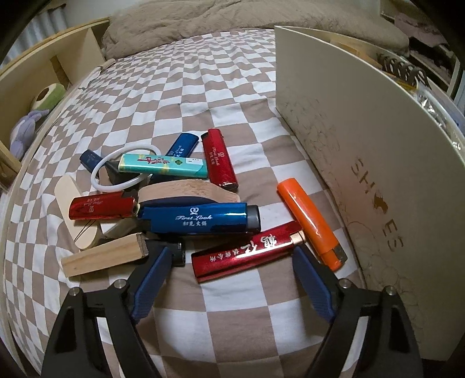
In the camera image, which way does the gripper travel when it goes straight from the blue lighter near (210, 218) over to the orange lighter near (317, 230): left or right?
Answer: right
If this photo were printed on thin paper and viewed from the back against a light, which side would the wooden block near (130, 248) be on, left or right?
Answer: right
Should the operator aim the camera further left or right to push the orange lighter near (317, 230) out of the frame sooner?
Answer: left
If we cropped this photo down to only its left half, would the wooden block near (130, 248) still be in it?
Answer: yes
